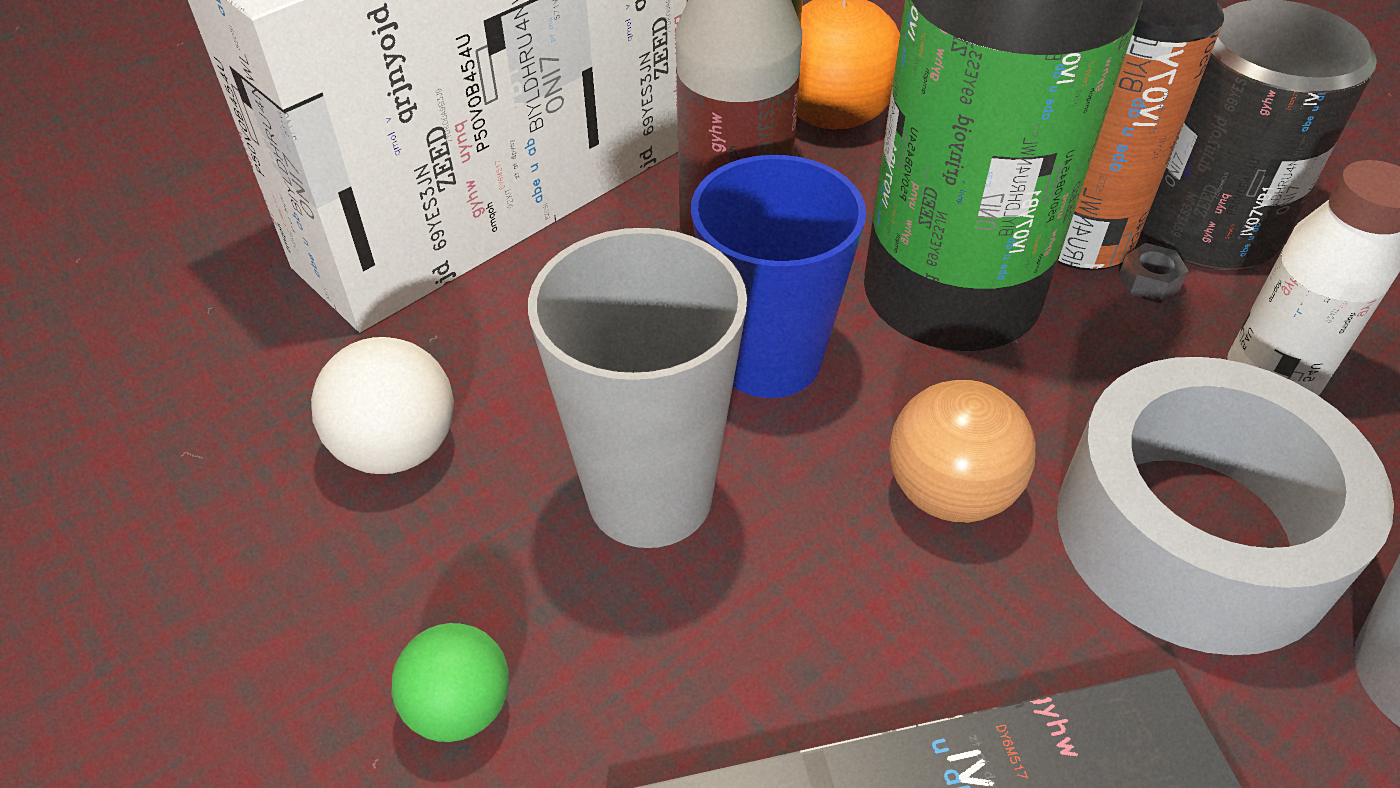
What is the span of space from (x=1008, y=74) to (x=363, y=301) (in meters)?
0.302

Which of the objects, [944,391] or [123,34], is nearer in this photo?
[944,391]

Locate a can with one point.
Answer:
[1258,132]

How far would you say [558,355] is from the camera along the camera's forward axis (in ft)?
1.142

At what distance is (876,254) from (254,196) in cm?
33.7

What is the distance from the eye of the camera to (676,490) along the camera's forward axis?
40.2 centimetres

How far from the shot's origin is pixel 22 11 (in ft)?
2.343

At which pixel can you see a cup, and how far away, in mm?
(641, 417), 358 mm

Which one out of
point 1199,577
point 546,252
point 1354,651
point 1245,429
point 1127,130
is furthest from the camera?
point 546,252

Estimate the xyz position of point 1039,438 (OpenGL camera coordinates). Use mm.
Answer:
(149, -19, -470)

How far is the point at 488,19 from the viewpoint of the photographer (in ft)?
1.528

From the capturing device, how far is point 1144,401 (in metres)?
0.421

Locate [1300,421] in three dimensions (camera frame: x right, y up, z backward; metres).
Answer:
(0.232, -0.011, -0.415)

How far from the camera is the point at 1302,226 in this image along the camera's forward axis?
1.452ft

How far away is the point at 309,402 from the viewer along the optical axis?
486 mm

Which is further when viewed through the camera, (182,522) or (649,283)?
(182,522)

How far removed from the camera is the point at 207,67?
2.193 ft

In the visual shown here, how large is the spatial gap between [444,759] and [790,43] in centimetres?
31.3

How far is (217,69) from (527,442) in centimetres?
20.6
